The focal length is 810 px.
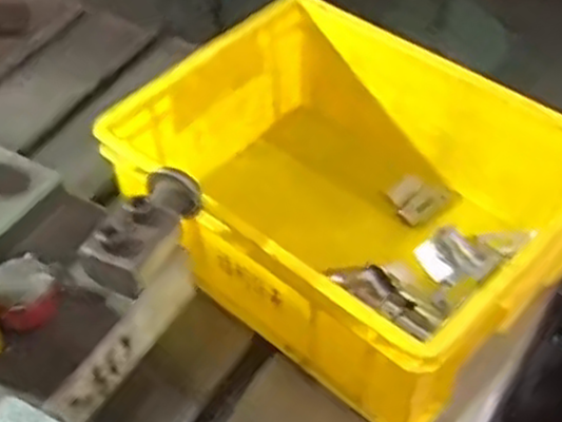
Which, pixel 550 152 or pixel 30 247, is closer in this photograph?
pixel 30 247

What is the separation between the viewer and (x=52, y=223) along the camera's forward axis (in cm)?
58.2

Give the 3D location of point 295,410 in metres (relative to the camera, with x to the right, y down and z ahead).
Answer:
(0.011, 0.155, 0.630)

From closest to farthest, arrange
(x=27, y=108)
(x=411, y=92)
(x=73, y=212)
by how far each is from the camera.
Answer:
(x=73, y=212) → (x=411, y=92) → (x=27, y=108)

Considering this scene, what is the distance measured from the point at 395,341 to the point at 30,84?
598mm

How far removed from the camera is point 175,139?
73.8 cm

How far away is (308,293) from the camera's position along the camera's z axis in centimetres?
56.2

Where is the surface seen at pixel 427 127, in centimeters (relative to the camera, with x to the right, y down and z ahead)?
(13.1, -7.5, 74.0)

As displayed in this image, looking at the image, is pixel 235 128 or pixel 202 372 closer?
pixel 202 372

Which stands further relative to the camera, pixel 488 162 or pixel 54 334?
pixel 488 162

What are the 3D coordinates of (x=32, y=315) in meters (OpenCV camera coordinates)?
(-0.161, 0.068, 0.518)

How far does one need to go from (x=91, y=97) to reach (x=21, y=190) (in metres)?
0.39

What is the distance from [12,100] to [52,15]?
0.14 m

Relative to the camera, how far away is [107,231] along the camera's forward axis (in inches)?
20.54

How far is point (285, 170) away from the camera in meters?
0.79

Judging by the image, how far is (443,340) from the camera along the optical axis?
0.52m

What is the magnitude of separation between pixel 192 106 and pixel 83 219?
0.17m

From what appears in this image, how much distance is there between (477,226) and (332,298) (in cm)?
28.8

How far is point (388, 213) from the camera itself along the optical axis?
2.503ft

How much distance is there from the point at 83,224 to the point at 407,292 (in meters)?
0.27

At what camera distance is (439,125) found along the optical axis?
72.6 centimetres

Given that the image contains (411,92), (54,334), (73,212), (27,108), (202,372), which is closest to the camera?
(54,334)

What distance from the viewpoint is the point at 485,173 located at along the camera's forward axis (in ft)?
2.39
